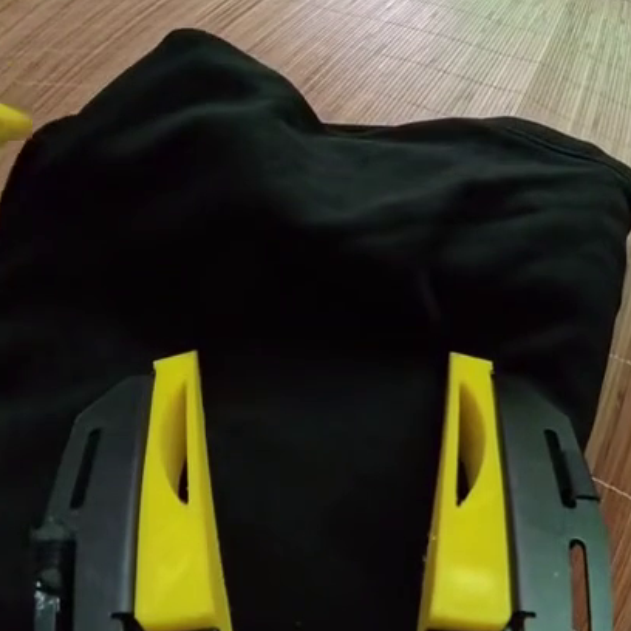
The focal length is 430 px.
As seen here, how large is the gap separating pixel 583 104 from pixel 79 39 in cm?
53.3

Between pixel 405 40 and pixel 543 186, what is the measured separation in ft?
0.71

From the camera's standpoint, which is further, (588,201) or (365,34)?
(365,34)

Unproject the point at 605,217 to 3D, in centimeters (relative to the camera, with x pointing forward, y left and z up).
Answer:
(18.5, -14.3, 5.3)

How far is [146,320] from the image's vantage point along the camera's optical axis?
0.644 feet

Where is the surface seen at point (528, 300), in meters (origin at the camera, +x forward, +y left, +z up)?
(0.167, -0.088, 0.008)

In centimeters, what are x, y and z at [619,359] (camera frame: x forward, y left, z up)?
(18.8, -15.5, -1.8)

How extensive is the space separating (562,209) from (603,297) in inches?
1.87

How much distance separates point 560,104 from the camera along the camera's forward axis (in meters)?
0.28

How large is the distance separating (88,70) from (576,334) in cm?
48.1

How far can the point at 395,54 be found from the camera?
1.039 feet

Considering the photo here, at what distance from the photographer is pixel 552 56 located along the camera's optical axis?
30.6cm

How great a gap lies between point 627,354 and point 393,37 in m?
0.31

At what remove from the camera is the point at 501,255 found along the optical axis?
6.87 inches

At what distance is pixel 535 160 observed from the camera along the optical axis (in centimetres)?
21.2

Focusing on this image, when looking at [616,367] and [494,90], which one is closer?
[616,367]

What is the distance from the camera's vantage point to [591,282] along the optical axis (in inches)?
6.61

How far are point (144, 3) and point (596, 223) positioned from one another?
54.6 cm

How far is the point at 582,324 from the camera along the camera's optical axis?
0.16 metres

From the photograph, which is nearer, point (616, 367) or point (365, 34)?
point (616, 367)

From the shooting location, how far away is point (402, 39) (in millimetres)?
327
